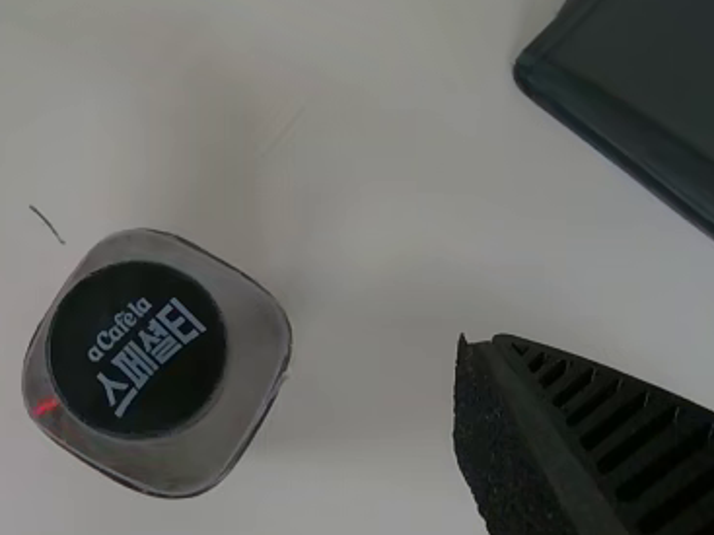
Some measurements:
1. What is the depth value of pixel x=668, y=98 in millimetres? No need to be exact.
That's 320 millimetres.
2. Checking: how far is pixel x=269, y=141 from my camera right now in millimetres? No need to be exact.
Around 342 millimetres.
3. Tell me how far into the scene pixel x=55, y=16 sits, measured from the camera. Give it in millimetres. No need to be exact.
It's roughly 337 millimetres from the lens.
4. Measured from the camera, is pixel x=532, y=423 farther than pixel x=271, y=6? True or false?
false
